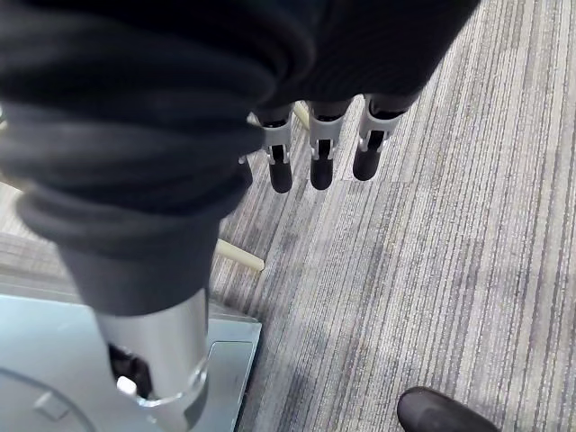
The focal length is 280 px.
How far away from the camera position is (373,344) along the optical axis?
43.2 cm

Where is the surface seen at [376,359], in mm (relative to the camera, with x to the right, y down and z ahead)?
(152, 193, 424)

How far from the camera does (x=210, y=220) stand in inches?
2.34

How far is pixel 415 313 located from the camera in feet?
1.37

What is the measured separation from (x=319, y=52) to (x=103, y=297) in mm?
71

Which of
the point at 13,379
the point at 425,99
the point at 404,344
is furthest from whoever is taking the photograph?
the point at 425,99

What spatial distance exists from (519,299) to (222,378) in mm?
424

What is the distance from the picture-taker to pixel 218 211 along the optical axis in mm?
60

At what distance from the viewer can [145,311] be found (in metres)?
0.06

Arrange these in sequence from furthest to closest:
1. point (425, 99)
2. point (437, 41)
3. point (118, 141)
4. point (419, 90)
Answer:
point (425, 99) > point (419, 90) > point (437, 41) > point (118, 141)

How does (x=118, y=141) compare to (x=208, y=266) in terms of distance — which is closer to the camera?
(x=118, y=141)

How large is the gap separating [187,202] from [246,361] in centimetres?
48.0

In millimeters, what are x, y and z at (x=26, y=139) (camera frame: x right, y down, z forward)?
(-39, -14, 45)

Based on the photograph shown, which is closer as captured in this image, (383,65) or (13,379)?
(383,65)

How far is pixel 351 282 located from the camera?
47.4 cm

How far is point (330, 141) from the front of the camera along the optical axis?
15.5cm

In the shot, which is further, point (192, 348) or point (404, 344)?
point (404, 344)

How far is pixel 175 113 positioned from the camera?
47 millimetres

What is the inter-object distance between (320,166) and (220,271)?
1.640 feet

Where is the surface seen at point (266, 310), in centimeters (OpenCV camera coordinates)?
(-1.4, 15.2, 53.2)

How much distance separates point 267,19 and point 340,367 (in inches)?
18.81

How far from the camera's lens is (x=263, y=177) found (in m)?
0.65

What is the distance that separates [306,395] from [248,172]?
1.562ft
